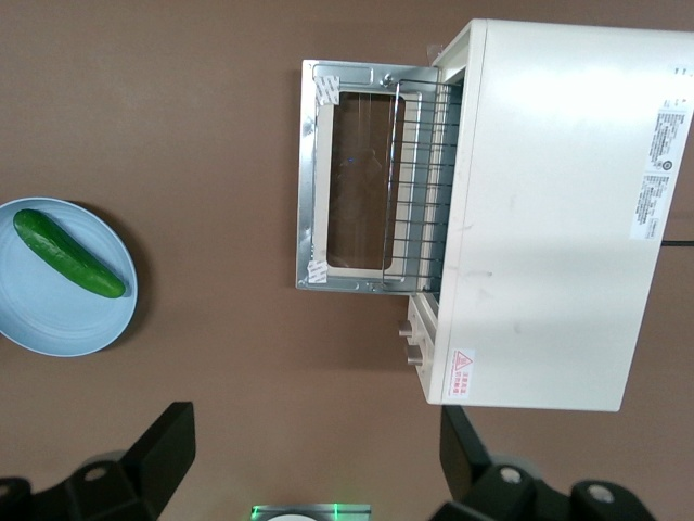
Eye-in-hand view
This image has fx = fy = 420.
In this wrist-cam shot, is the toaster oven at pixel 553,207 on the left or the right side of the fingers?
right
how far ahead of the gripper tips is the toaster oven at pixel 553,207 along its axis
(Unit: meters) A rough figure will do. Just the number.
0.23
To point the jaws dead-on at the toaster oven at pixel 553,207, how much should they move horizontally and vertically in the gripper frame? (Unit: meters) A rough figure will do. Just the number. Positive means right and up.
0.19, 0.07
